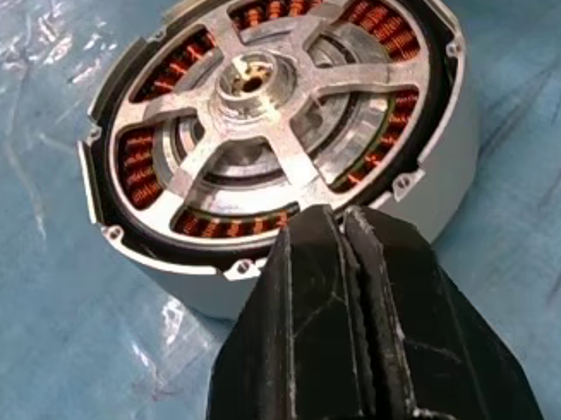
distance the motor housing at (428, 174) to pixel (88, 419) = 10.0 centimeters.
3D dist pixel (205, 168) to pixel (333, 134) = 2.9 centimeters.
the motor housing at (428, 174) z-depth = 13.0 centimeters.
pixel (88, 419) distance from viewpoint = 16.6 centimeters.
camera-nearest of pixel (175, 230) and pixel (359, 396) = Pixel (359, 396).
